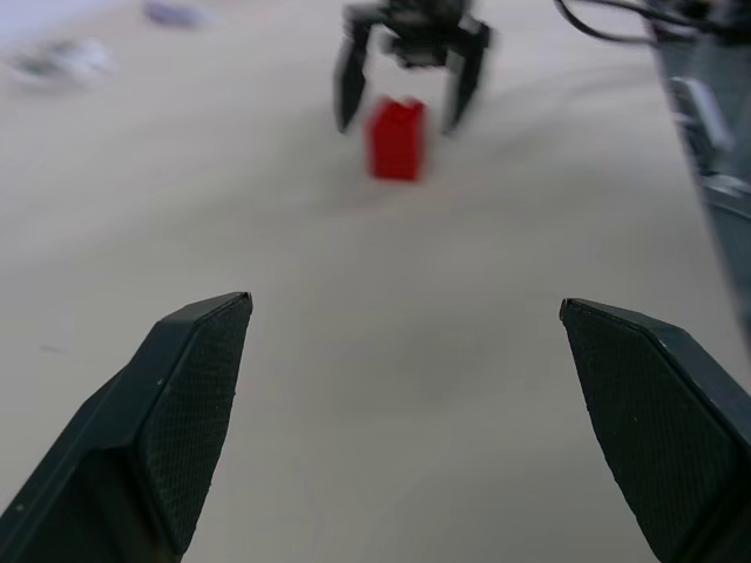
Question: Roughly how long would you say the red cube at (397, 137) is? Roughly is fine. Reply in plain English.
Answer: Somewhere around 0.05 meters.

Question: Before I do anything, I need to know how wide the red cube at (397, 137) is. Roughly is fine. Reply in plain English.
Answer: 0.03 meters, roughly.

Question: What is the depth value of the red cube at (397, 137)? Roughly is fine. Reply in plain English.
Answer: 0.27 meters or so.

